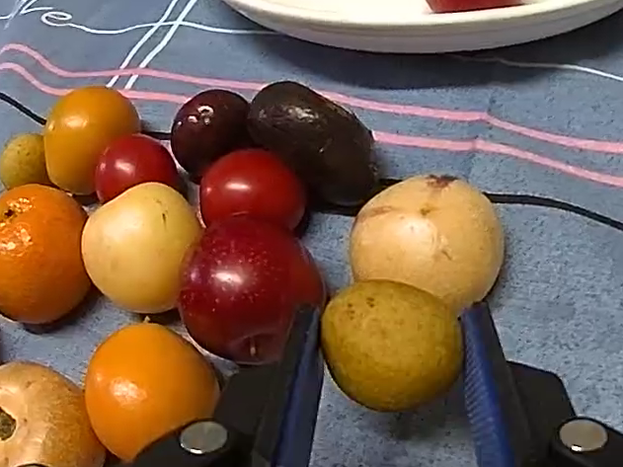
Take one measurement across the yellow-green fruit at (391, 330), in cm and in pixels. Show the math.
Physical size ≈ 2.6 cm
Opposite edges: (391, 281), (391, 411)
Size in pixels = 411 − 281 = 130 px
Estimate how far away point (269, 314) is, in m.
0.141
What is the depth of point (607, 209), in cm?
17.7
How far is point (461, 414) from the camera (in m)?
0.141
